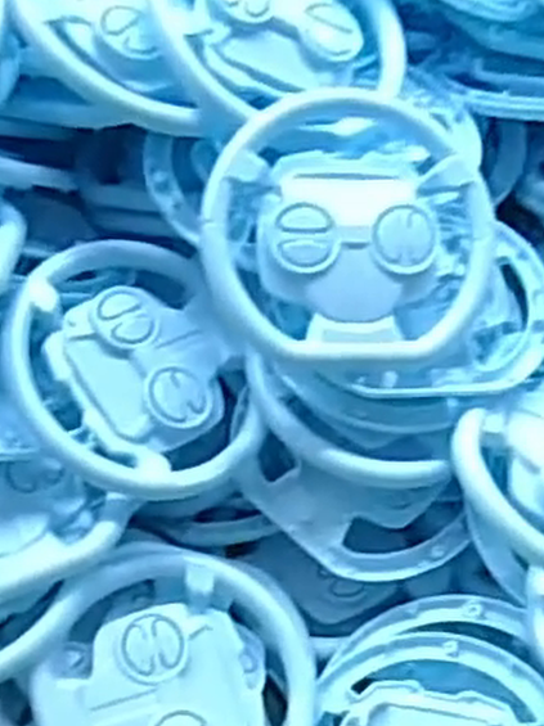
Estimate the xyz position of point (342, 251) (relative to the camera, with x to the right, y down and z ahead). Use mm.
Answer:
(24, -38, 360)

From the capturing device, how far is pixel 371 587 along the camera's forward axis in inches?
16.05

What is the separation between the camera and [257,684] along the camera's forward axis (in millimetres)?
364

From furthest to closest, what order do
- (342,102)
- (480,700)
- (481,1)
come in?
1. (481,1)
2. (342,102)
3. (480,700)

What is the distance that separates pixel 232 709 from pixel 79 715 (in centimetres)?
5.6

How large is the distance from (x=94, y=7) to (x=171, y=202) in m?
0.074

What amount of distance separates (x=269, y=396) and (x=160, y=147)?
108mm

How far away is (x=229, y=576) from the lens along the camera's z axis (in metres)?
0.370

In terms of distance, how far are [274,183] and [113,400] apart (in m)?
0.097

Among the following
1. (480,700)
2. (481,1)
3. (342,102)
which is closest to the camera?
(480,700)

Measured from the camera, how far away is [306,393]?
1.224 ft

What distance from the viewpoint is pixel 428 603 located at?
15.03 inches

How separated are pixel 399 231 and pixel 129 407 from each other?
0.116 m

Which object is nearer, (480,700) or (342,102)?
(480,700)

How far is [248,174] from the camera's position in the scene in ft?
1.186

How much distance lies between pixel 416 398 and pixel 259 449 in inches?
2.51

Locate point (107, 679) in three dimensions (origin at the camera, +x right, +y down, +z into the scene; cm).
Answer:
(-5.8, 11.2, 34.1)

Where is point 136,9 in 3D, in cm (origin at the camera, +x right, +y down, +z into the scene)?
(-5.0, -12.8, 38.5)

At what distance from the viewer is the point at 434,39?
18.94 inches

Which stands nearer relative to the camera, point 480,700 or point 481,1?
point 480,700

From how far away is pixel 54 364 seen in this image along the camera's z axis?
0.368 m

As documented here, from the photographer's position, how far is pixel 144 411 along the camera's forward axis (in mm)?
368

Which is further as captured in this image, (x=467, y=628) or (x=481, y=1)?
(x=481, y=1)
